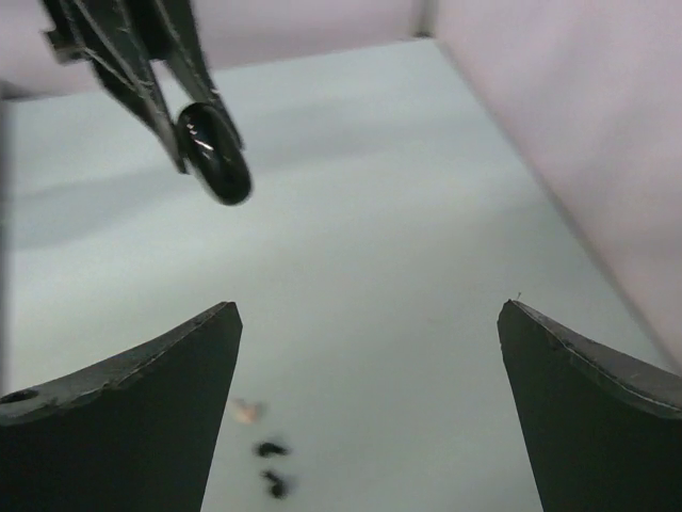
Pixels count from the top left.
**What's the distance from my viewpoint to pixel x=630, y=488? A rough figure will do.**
Somewhere near 7cm.

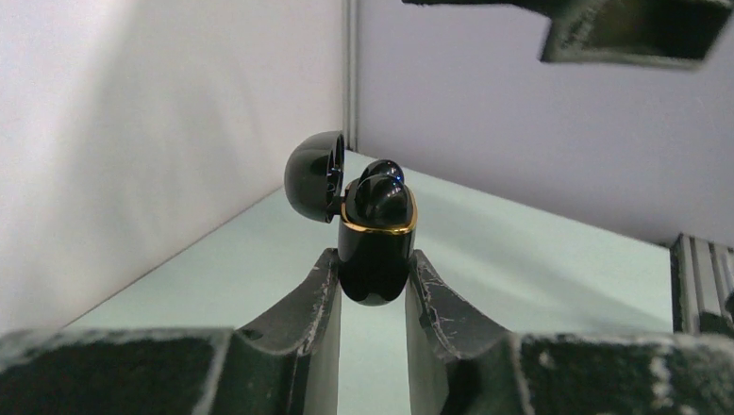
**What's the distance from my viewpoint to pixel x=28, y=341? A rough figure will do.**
Somewhere near 4cm.

